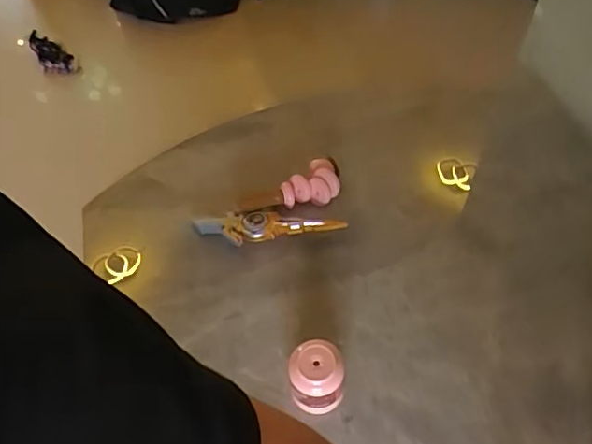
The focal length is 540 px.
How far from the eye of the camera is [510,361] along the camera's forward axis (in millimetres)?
752

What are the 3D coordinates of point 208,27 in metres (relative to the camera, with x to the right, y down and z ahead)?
(-0.361, -0.799, 2.223)

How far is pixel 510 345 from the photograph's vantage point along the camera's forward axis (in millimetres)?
763

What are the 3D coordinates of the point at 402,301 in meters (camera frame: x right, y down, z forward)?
(0.159, 0.118, 0.805)

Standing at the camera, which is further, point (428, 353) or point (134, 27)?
point (134, 27)

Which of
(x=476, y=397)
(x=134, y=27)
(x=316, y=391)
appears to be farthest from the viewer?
(x=134, y=27)

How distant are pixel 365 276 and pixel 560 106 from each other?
0.495 meters

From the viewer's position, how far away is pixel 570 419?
0.705 meters

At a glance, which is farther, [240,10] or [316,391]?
[240,10]

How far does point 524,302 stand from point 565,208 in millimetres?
183

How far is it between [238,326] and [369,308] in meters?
0.203

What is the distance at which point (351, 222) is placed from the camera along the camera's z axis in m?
0.873

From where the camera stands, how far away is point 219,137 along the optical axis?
39.89 inches

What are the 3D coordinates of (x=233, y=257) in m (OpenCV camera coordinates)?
(-0.102, 0.058, 0.882)

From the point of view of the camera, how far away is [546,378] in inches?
28.96

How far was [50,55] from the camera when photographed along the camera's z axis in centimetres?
211.6

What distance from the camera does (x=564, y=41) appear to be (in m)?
1.036

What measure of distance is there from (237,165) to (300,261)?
27.8 cm

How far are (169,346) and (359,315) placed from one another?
555 millimetres

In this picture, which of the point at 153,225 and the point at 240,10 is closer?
the point at 153,225

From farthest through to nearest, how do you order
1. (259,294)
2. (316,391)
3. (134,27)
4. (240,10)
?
(134,27), (240,10), (259,294), (316,391)

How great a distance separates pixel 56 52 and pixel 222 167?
1430 millimetres

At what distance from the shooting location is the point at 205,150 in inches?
40.62
